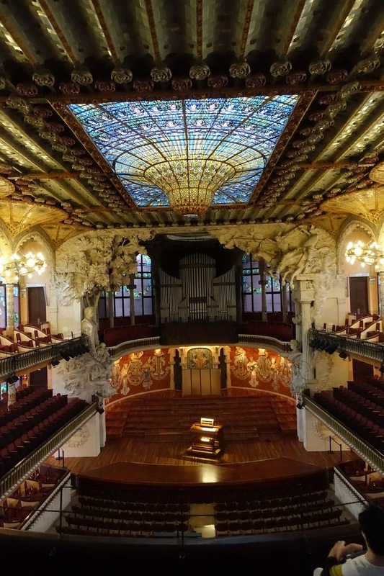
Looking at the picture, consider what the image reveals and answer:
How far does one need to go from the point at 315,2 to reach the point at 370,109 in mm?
3025

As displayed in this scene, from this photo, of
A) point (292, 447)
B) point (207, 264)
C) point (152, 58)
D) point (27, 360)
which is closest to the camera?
point (152, 58)

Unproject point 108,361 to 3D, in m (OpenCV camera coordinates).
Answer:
(-3.84, 3.39, 16.73)

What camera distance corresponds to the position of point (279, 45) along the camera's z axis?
4.54 metres

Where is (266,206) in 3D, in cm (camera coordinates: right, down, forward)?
(251, -274, 1221)

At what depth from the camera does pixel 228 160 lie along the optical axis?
7.96 m

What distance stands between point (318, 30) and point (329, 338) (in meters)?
11.3

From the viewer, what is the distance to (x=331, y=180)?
10.4 metres

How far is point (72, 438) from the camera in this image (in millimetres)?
15891

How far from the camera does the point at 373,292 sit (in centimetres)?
1848

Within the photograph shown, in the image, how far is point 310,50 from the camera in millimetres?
4684

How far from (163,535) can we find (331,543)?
22.7ft

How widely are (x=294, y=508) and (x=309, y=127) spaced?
1091 centimetres

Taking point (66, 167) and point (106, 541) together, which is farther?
point (66, 167)

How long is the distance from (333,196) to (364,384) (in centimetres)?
757

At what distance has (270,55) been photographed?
477cm

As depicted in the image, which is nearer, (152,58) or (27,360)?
(152,58)

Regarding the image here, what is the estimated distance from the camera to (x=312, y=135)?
270 inches

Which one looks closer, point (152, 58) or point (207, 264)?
point (152, 58)

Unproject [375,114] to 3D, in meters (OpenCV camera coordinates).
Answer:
(3.27, -3.08, 6.48)

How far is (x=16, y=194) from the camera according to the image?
32.0ft

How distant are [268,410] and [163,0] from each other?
1825 centimetres

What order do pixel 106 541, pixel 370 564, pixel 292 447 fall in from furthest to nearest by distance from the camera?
pixel 292 447
pixel 106 541
pixel 370 564
